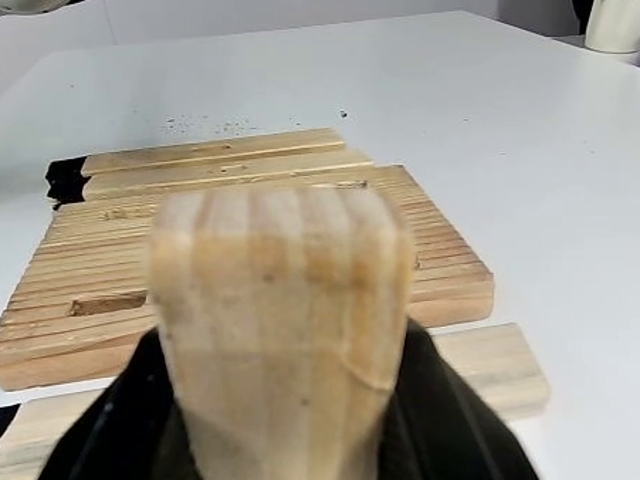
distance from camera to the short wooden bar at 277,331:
6 cm
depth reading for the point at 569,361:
18 cm
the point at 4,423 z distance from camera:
15 cm
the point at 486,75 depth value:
49 cm
